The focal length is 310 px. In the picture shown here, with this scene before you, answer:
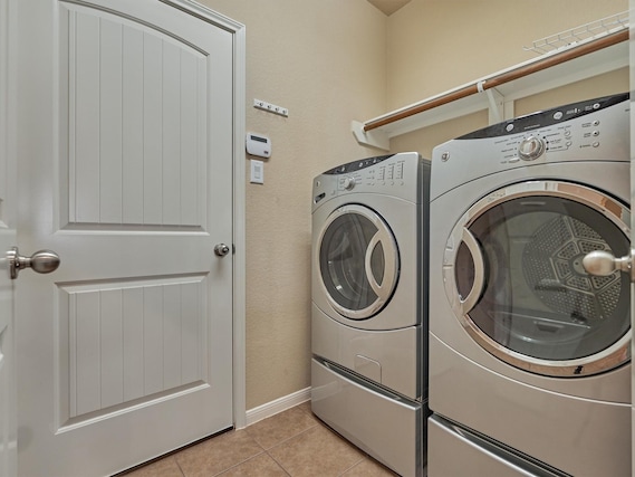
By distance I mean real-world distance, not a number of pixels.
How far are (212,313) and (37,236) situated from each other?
70 centimetres

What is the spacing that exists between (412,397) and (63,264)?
1351 millimetres

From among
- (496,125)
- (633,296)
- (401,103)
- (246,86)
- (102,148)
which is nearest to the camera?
(633,296)

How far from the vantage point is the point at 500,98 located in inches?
62.6

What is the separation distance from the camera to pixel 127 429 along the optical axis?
1263 millimetres

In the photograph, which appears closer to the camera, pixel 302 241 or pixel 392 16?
pixel 302 241

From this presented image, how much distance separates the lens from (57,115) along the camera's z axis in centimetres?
113

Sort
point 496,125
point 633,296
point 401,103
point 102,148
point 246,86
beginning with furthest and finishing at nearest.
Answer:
point 401,103 → point 246,86 → point 102,148 → point 496,125 → point 633,296

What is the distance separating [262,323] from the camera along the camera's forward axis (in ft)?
5.35

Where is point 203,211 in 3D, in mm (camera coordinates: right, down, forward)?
(-518, -122, 1439)

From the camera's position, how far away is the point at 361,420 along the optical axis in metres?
1.33

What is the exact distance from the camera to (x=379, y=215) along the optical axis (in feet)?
4.13

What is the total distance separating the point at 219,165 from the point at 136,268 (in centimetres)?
57

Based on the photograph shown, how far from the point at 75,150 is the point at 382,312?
4.25ft

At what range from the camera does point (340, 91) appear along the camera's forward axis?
1.99 metres

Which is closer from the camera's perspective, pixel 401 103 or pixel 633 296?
pixel 633 296

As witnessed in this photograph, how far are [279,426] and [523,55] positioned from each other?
228 centimetres

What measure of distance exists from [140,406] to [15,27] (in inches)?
50.8

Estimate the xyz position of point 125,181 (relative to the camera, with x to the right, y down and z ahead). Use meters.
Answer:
(-0.75, -0.22, 1.25)

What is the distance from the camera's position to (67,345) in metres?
1.14

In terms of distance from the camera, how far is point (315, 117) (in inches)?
73.0

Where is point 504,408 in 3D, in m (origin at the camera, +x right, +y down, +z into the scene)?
(0.55, 0.50, 0.90)

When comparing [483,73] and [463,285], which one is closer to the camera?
[463,285]
